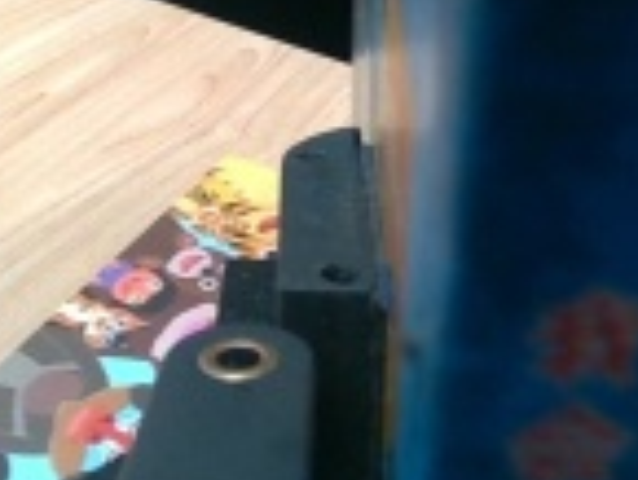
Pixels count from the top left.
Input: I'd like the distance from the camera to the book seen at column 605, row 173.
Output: 4.3 centimetres from the camera.
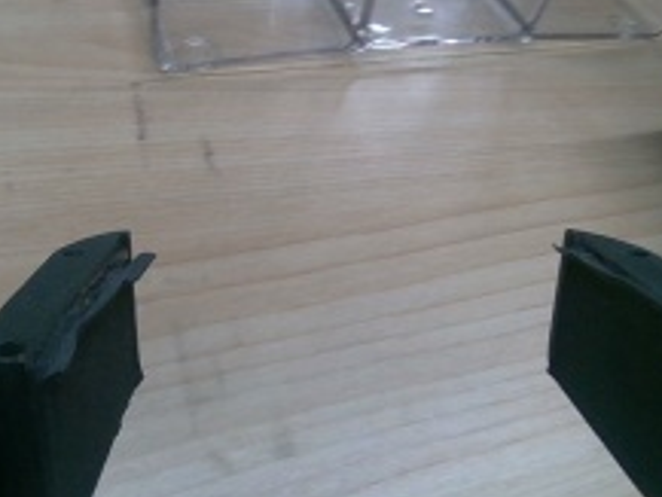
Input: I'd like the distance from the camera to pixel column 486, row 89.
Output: 26.9 centimetres from the camera.
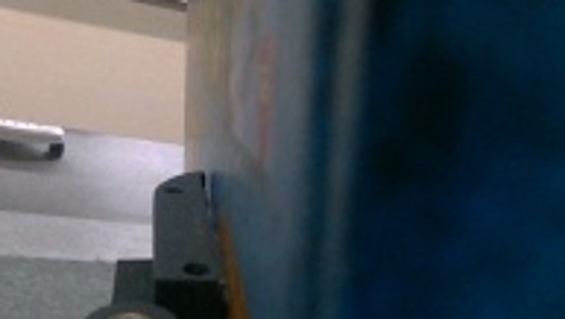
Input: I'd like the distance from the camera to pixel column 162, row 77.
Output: 145.0 centimetres from the camera.
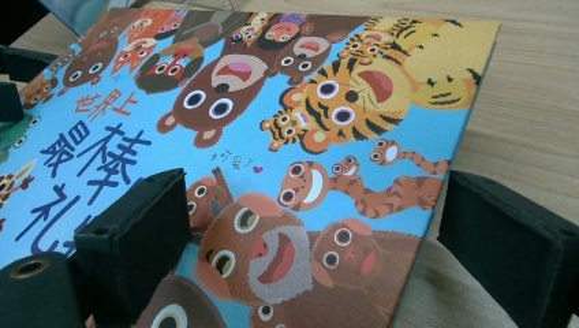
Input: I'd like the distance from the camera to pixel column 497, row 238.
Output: 7.0 centimetres from the camera.
